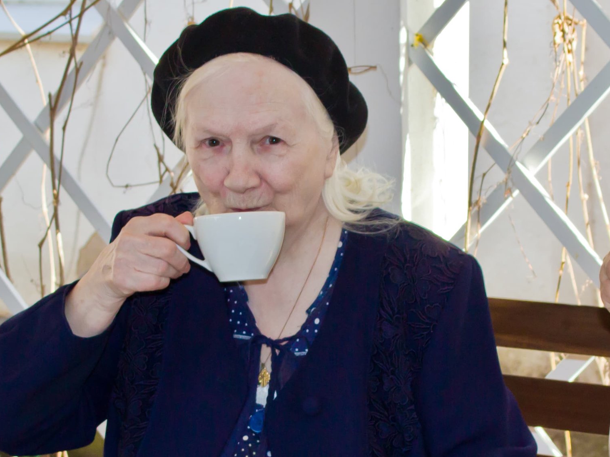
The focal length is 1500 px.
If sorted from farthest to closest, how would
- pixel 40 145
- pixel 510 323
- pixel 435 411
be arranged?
pixel 40 145, pixel 510 323, pixel 435 411

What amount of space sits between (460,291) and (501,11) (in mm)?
2036

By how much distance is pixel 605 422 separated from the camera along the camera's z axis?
6.65 feet

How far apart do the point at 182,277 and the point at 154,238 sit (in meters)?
0.25

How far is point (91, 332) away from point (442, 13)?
80cm

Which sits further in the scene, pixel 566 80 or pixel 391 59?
pixel 566 80

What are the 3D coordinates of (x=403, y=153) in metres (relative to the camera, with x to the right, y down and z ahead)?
(0.15, -0.11, 2.24)

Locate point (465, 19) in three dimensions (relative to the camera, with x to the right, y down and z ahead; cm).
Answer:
(25, -32, 231)

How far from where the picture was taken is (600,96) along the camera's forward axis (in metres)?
2.16

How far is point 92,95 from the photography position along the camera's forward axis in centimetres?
401

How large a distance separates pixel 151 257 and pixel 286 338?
0.25 metres

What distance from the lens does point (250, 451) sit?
1752 mm

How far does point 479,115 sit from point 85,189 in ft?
6.22

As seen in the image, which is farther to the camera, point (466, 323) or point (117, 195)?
point (117, 195)

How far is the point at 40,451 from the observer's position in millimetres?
1915

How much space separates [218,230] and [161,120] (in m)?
0.45

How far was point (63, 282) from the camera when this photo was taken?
2.67 m

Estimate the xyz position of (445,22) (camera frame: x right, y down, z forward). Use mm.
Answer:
(208, -304, 2227)

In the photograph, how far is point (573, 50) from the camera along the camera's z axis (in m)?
2.46

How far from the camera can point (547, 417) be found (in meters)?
2.09

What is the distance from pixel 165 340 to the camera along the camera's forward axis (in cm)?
184

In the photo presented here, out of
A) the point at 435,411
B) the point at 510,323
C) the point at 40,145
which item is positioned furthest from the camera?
the point at 40,145

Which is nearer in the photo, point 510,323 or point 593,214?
point 510,323
